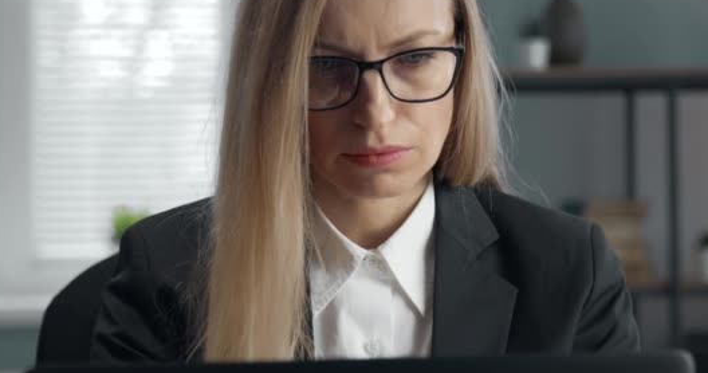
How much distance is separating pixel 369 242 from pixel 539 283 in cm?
19

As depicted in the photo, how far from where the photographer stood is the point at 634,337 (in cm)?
120

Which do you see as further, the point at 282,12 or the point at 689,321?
the point at 689,321

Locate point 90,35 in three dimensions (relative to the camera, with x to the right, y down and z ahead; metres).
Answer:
(-0.83, -0.47, 3.42)

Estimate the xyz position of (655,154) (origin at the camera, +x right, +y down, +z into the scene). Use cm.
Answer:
(93, -10, 332)

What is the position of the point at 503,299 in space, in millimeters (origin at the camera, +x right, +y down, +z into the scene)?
(160, 122, 1159)

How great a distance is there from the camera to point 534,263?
1187mm

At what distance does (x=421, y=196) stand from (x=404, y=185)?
0.45 ft

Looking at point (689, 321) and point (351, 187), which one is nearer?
point (351, 187)

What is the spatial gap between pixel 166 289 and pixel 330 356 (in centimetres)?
19

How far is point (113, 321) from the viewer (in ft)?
3.86

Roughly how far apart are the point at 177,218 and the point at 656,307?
242 cm

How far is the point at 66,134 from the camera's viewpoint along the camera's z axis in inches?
136

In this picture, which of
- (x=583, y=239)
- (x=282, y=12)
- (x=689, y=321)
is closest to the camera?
(x=282, y=12)

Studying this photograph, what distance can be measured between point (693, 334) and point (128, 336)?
2.28 meters

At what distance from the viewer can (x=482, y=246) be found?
1200mm

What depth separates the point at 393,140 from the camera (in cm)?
104

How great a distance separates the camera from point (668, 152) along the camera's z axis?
127 inches

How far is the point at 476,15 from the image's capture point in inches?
44.2

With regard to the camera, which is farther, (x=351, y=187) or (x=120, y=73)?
(x=120, y=73)

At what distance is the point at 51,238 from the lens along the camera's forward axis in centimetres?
348

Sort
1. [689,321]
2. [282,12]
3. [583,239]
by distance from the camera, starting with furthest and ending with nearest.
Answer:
1. [689,321]
2. [583,239]
3. [282,12]

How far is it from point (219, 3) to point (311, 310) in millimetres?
2446
